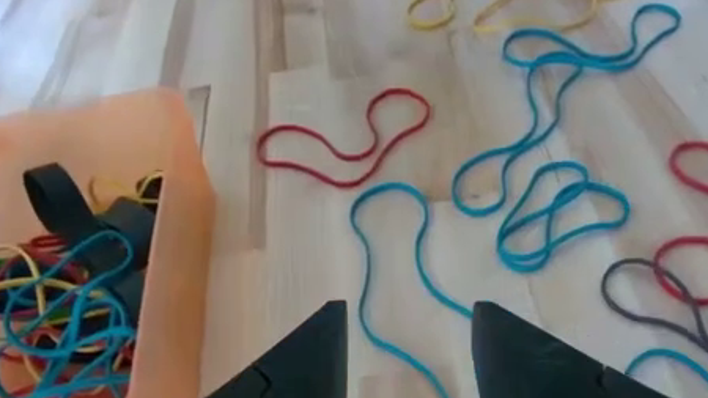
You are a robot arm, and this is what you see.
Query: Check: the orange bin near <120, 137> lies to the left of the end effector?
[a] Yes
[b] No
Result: a
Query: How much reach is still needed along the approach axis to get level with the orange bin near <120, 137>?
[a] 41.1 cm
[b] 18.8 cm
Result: b
